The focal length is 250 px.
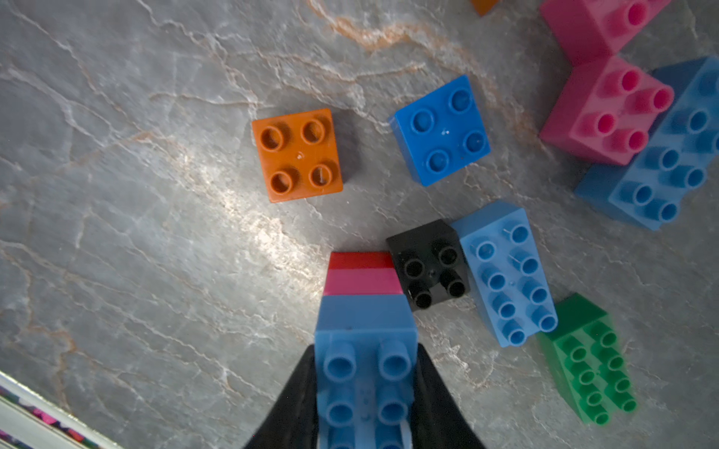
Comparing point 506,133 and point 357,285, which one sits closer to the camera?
point 357,285

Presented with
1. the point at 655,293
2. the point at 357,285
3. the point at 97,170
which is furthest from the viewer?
the point at 655,293

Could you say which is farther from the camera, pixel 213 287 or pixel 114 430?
pixel 114 430

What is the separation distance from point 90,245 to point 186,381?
87 millimetres

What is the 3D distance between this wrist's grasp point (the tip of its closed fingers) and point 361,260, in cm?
4.2

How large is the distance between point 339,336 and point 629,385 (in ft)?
0.563

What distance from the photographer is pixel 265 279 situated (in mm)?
136

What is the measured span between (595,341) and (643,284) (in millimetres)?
52

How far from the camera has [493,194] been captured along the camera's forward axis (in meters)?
0.130

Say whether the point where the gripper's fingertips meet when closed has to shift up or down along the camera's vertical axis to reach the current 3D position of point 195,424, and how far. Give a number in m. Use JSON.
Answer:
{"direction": "down", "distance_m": 0.070}

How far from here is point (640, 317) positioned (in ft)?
0.506

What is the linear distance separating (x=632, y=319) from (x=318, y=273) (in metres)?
0.192

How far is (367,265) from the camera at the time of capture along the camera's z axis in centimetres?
11.7

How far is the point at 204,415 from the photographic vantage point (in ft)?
0.513

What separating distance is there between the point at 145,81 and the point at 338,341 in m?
0.130

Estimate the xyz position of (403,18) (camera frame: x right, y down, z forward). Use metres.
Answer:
(0.018, -0.080, 0.109)

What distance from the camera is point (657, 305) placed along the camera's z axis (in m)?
0.153

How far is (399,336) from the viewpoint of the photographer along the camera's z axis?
73 mm

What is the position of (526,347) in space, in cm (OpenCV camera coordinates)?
(10.2, 7.5, 15.6)

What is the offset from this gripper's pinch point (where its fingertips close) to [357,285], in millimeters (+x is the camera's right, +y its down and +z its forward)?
(-2, -26, 3)

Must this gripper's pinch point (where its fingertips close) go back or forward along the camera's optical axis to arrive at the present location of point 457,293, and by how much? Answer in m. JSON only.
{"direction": "forward", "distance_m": 0.024}

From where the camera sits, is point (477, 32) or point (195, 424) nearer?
point (477, 32)

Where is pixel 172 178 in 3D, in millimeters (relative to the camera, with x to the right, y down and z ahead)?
(-91, -18, 120)

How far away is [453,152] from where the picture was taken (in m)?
0.106

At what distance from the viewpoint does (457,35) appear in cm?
11.1

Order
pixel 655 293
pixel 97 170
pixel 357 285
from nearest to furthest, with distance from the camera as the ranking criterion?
pixel 357 285 → pixel 97 170 → pixel 655 293

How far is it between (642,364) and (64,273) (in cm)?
34.3
